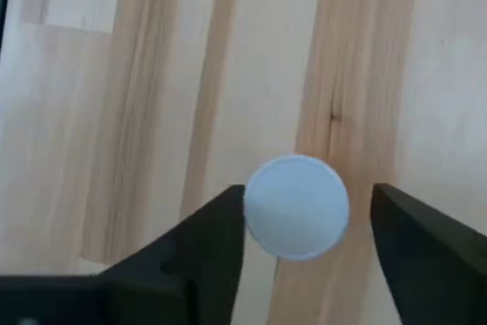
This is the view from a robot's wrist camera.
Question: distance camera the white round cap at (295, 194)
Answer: 94 millimetres

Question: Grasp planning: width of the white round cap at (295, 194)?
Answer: 25 millimetres

